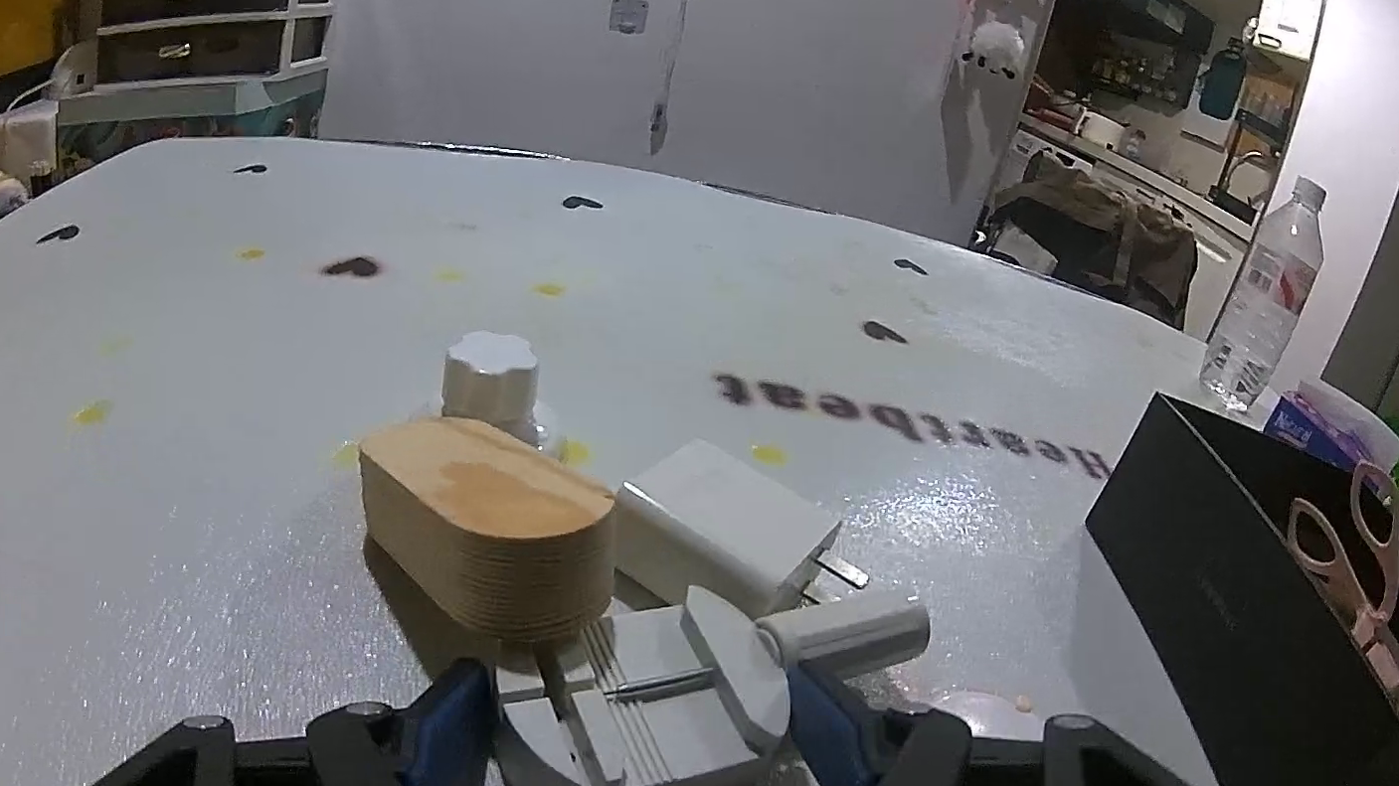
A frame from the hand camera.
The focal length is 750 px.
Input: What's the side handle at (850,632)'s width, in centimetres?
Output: Somewhere near 1.8 centimetres.
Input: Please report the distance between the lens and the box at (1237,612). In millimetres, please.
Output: About 183 millimetres from the camera.
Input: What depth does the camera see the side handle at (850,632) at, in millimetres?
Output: I'd say 159 millimetres.
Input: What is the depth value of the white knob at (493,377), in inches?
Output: 8.3 inches.
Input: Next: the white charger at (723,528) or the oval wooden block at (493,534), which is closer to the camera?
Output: The oval wooden block is closer to the camera.
